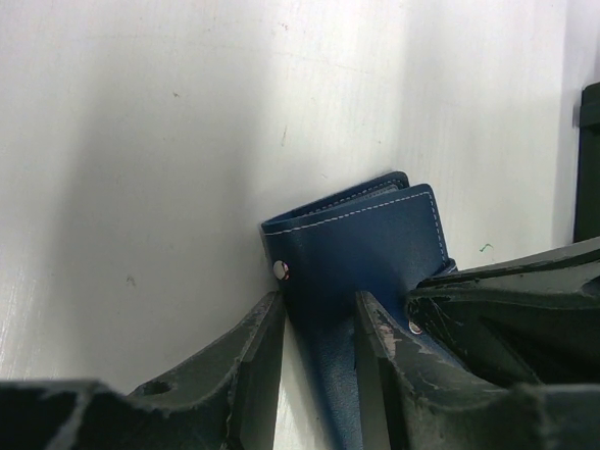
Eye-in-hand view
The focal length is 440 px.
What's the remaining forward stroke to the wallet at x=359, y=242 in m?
The approach-axis offset between the TCP and the wallet at x=359, y=242 is 0.019 metres.
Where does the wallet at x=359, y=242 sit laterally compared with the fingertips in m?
I need to move sideways to line up with the wallet at x=359, y=242, and the move is 0.015 metres to the right.
